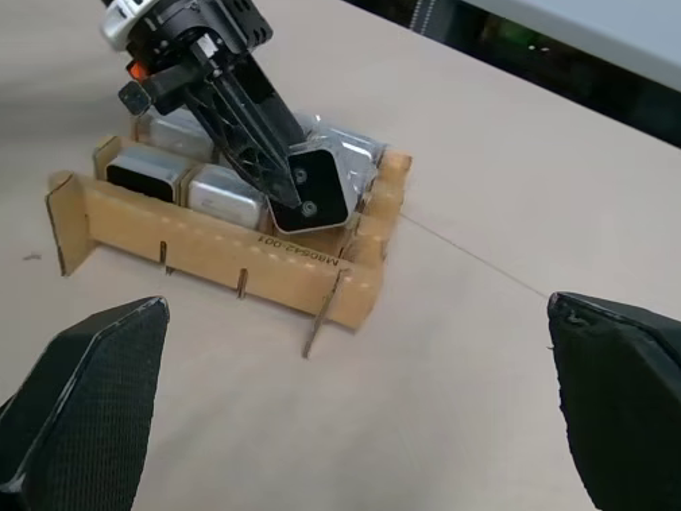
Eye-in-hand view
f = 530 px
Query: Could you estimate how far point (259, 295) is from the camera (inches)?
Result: It's roughly 11.8 inches from the lens.
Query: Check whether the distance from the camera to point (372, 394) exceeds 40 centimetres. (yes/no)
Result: no
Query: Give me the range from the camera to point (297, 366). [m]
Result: 0.278 metres.
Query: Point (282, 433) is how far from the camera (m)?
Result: Point (282, 433) sits about 0.246 metres away.
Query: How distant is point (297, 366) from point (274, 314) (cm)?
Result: Around 3.6 centimetres.
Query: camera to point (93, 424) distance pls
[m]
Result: I'd estimate 0.066 metres.
